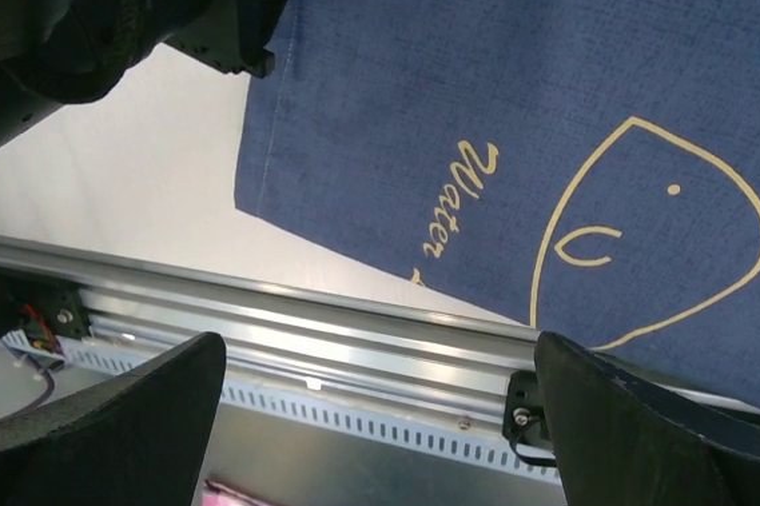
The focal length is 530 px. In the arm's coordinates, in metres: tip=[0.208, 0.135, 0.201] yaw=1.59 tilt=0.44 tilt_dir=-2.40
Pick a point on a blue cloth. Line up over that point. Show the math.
Blue cloth: pixel (561, 134)
Where the gripper would land: (479, 142)
Gap right in the picture ≈ 0.044 m
Gap up in the picture ≈ 0.010 m
Picture right, in the arm's axes = (cos(yaw), sin(yaw)) = (cos(1.59), sin(1.59)) = (-0.019, 1.000)
Picture up, in the arm's axes = (-sin(yaw), cos(yaw)) = (-1.000, -0.019)
Move = gap right * picture right + gap up * picture up = 0.044 * (-0.019, 1.000) + 0.010 * (-1.000, -0.019) = (-0.011, 0.044) m
New position = tip + move = (0.208, 0.135) + (-0.011, 0.044) = (0.197, 0.179) m
Length of the move = sqrt((-0.011)^2 + 0.044^2) = 0.045 m
Lined up before moving (within 0.02 m)? 0.045 >= 0.02, so no
